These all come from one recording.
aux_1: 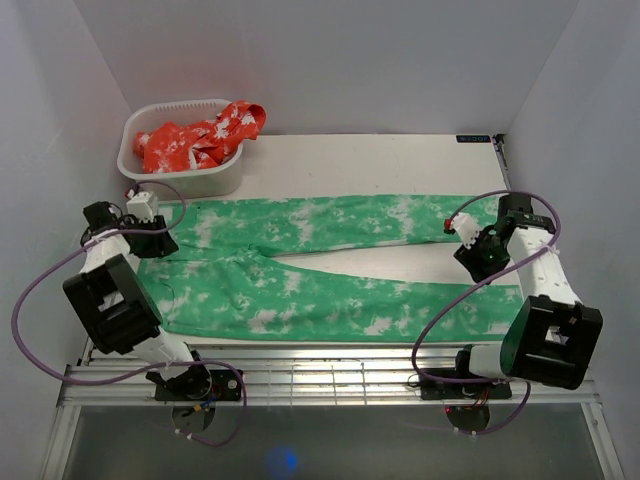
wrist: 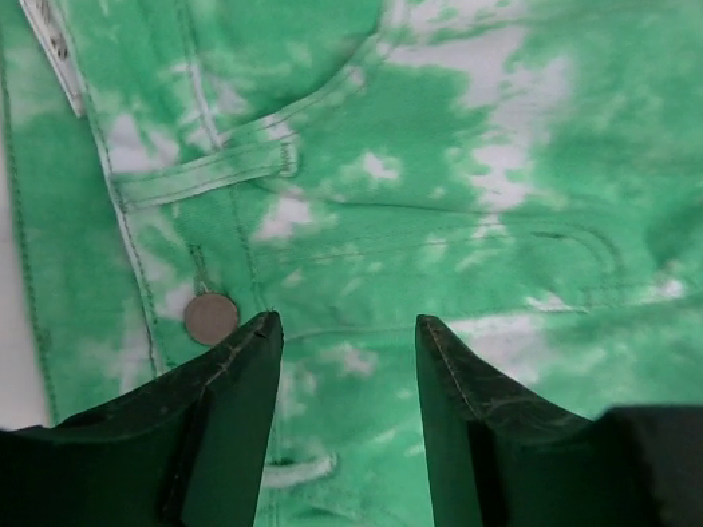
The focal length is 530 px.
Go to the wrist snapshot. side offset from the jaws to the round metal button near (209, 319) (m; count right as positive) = -0.05
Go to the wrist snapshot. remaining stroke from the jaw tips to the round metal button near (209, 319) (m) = 0.02
